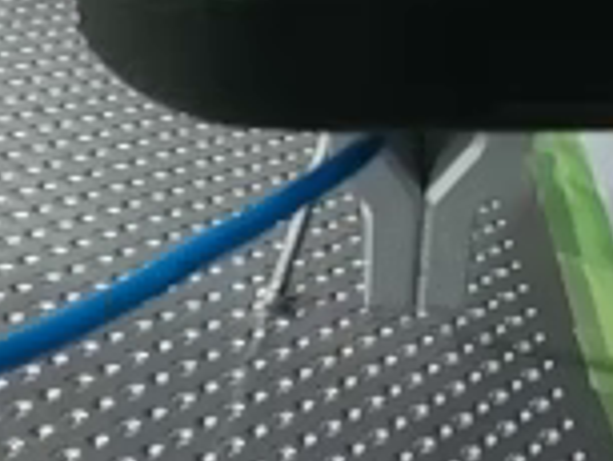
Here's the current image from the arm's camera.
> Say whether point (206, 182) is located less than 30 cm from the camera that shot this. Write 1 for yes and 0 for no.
0
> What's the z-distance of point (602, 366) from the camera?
Close to 57.6 cm.
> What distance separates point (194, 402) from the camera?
It's roughly 47.3 cm from the lens.
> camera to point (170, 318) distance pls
About 51.3 cm from the camera.
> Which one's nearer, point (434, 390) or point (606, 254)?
I'd say point (434, 390).
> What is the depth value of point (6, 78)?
That's 64.2 cm.
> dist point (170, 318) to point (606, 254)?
The distance is about 27.5 cm.
